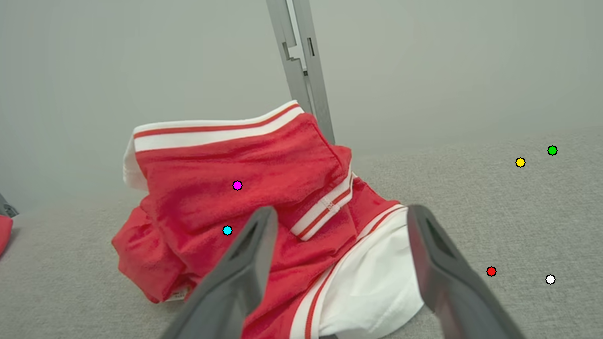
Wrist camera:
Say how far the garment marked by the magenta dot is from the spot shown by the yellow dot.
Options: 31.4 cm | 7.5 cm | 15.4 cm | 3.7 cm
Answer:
31.4 cm
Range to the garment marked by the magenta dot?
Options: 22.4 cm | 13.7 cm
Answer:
22.4 cm
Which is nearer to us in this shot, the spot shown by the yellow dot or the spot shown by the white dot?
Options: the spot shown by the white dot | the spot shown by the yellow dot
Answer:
the spot shown by the white dot
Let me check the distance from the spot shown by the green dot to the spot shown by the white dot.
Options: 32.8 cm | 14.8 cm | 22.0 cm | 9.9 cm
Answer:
22.0 cm
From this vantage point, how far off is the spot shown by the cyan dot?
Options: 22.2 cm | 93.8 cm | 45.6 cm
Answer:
22.2 cm
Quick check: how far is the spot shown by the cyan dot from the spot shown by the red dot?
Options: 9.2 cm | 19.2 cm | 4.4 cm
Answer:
19.2 cm
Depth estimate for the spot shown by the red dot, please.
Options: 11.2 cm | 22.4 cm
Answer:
22.4 cm
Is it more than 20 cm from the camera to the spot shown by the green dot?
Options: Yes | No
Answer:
Yes
